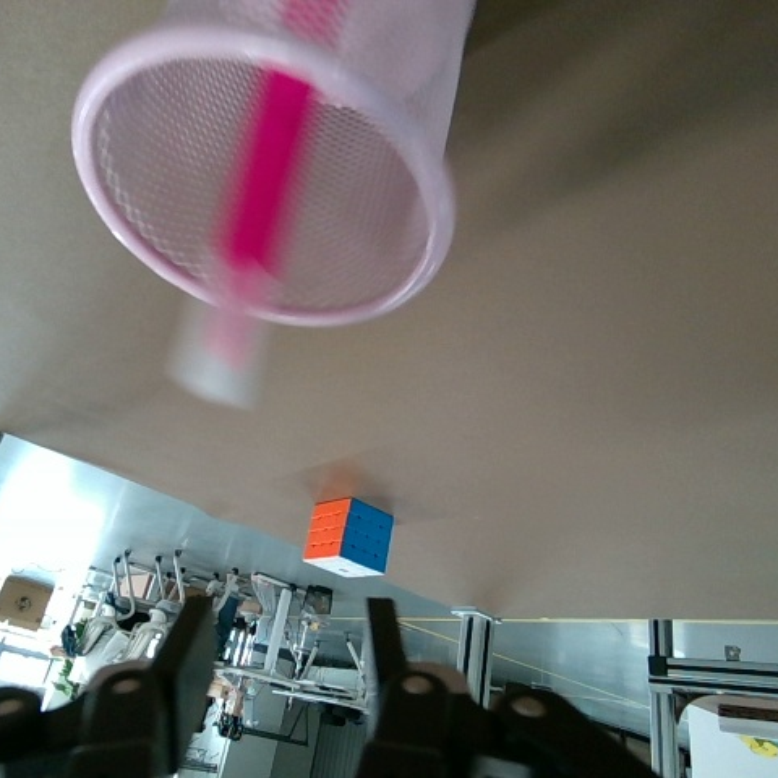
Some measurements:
> Please estimate the fingertips' distance from the magenta-pink marker at (266, 162).
(a) 4.8 inches
(b) 2.5 inches
a
> Estimate the vertical offset, in the end effector's frame, from the end-effector axis to the pale pink cup at (371, 99).
(a) 4.6 inches up
(b) 4.6 inches down
a
> Do I correct left or right to get aligned with the pale pink cup at (371, 99)?
(a) left
(b) right
b
> How far is the pale pink cup at (371, 99) from where the picture was taken?
(a) 6.3 inches
(b) 4.3 inches
b
